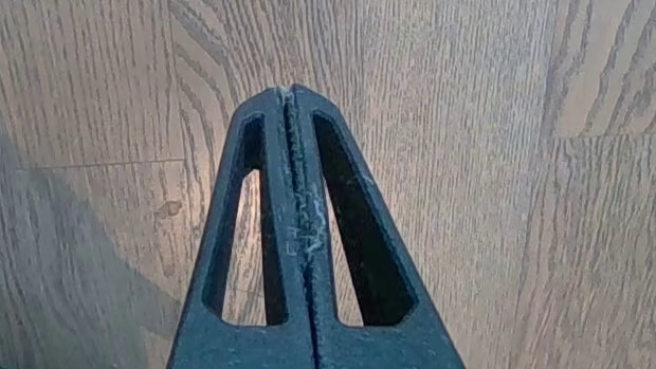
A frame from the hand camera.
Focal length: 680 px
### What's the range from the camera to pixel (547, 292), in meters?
It's roughly 0.556 m from the lens.

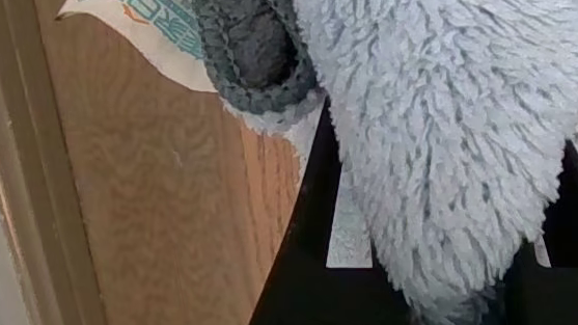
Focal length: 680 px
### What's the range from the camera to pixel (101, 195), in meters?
It's roughly 0.562 m from the lens.

